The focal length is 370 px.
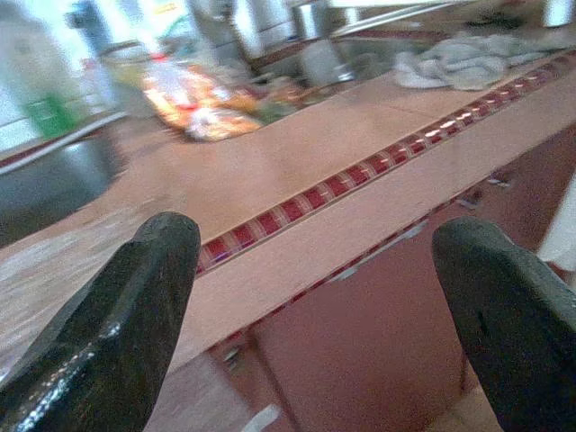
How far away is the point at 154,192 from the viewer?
1.106ft

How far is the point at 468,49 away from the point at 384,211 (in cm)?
21.0

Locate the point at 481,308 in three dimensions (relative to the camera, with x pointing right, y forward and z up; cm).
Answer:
(4.1, 7.8, -2.0)

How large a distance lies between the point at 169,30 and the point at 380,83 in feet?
1.34

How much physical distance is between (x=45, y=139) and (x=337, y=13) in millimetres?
597

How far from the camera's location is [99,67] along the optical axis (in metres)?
0.59

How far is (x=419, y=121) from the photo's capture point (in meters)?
0.32

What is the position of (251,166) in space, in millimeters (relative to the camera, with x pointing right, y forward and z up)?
(-35, 332, 44)

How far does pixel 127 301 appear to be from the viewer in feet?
0.20

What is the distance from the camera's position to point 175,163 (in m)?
0.38

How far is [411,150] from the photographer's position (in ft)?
0.99

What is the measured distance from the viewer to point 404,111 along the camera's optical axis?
346mm

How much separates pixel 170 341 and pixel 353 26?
728 millimetres

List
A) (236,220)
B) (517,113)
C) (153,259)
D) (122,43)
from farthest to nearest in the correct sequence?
(122,43), (517,113), (236,220), (153,259)

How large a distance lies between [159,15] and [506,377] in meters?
0.70

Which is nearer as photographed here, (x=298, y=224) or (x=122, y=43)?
(x=298, y=224)

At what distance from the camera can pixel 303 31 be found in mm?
750

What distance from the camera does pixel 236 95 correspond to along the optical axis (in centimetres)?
49.3

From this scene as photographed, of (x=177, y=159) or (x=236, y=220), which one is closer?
(x=236, y=220)

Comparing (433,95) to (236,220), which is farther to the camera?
(433,95)

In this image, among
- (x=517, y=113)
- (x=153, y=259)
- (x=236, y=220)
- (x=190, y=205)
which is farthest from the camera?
(x=517, y=113)

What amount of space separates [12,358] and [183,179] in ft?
0.61

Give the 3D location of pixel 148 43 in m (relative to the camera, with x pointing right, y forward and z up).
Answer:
(-0.229, 0.587, 0.279)
